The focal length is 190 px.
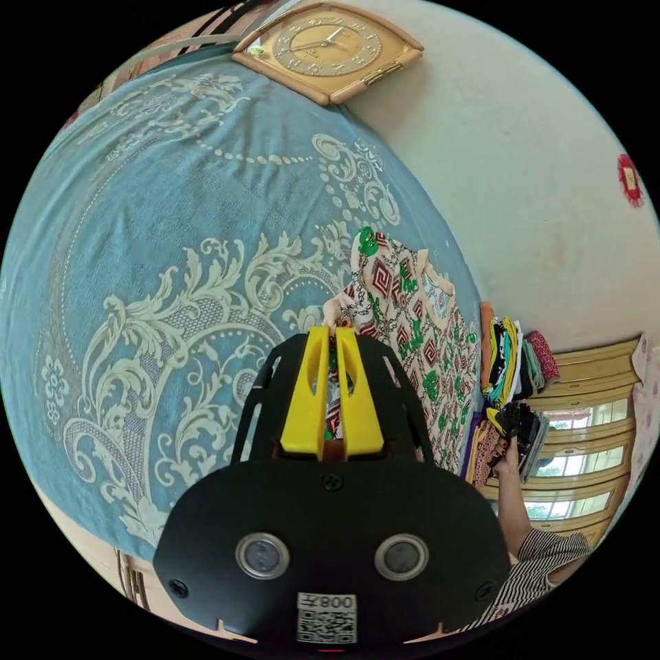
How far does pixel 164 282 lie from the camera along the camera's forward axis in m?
0.120

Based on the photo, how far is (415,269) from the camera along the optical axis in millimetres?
358

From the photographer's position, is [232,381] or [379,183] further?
[379,183]

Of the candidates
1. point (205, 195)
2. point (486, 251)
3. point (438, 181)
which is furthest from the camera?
point (486, 251)

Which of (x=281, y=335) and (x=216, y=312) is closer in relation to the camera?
(x=216, y=312)

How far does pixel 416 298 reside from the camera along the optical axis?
35.5 centimetres

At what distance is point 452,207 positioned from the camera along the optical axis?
539mm

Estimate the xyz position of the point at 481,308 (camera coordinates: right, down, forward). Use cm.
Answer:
(74.0, -13.8, 78.9)

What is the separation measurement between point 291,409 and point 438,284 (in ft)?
1.525

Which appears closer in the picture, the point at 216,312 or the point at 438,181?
the point at 216,312

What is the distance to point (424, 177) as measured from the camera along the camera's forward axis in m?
0.484

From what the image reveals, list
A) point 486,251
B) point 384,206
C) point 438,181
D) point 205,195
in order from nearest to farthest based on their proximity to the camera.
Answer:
point 205,195, point 384,206, point 438,181, point 486,251

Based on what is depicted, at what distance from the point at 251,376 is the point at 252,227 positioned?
15.0cm

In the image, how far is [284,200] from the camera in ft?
0.646

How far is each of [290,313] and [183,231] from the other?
0.134 metres

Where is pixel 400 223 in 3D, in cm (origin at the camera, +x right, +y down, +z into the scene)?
(14.6, -24.4, 36.1)

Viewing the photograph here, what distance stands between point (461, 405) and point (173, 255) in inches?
28.05

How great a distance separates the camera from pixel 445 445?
0.411 m

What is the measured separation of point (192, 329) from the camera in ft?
0.442

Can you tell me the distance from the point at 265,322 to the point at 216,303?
0.049 metres

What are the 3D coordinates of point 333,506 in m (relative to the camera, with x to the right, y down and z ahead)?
(0.000, 0.047, 0.041)

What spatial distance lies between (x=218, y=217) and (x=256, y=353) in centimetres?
14.0

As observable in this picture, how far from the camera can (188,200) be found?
0.128 m
